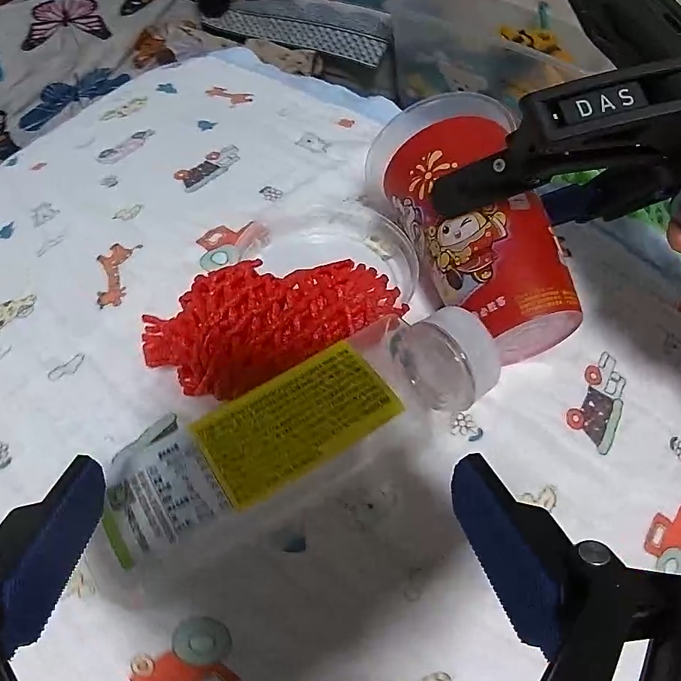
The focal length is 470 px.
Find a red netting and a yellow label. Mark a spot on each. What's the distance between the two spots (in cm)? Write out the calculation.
Red netting: at (244, 325), depth ~ 17.4 cm
Yellow label: at (299, 420), depth ~ 14.0 cm
Offset across the image ~ 3.5 cm
Depth offset = 17.4 - 14.0 = 3.4 cm
Straight-line distance = sqrt(offset across the image**2 + depth offset**2) = sqrt(3.5**2 + 3.4**2) = 4.9 cm
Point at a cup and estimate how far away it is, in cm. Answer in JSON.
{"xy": [491, 260], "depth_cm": 17.1}
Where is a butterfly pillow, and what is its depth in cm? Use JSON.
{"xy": [44, 56], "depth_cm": 78.2}
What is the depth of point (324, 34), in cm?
90.9
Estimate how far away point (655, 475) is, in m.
0.16
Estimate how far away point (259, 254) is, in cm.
25.7
